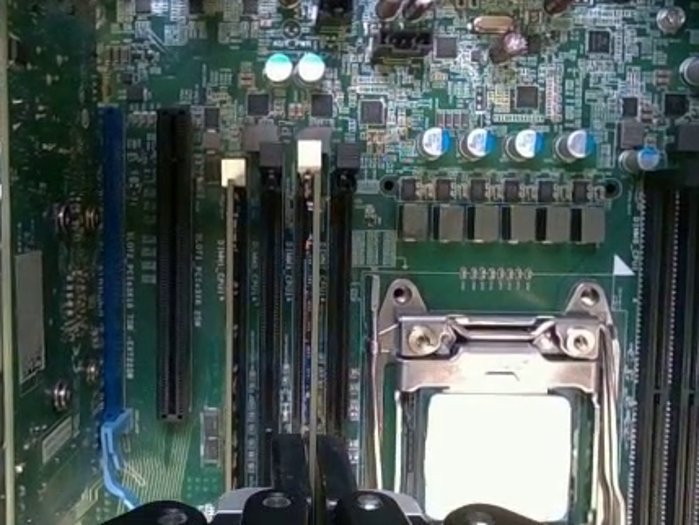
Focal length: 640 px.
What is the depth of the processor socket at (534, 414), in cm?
19.1
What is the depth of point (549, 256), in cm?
19.1
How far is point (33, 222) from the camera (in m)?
0.133
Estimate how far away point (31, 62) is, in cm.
13.0
